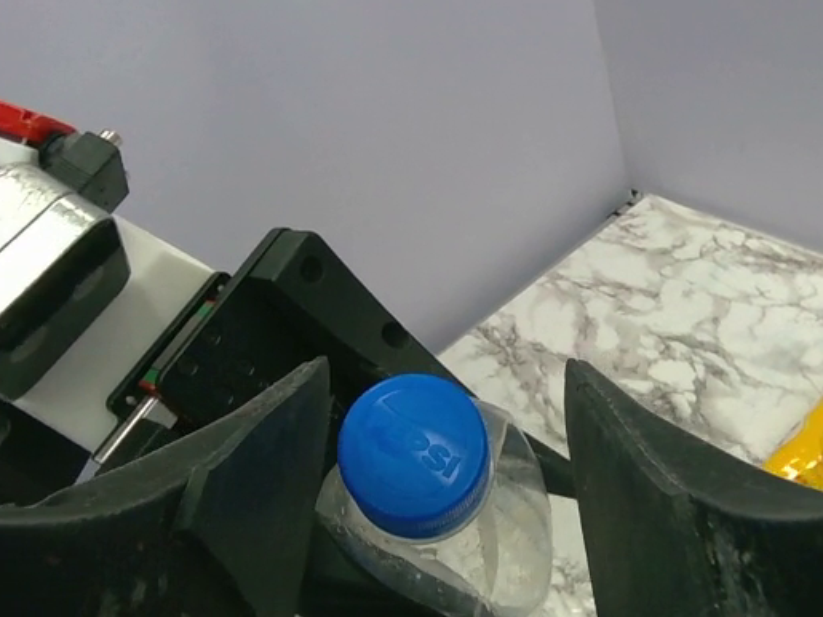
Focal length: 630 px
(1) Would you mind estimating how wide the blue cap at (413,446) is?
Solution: 2.9 cm
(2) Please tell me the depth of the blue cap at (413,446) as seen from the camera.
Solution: 11.9 cm
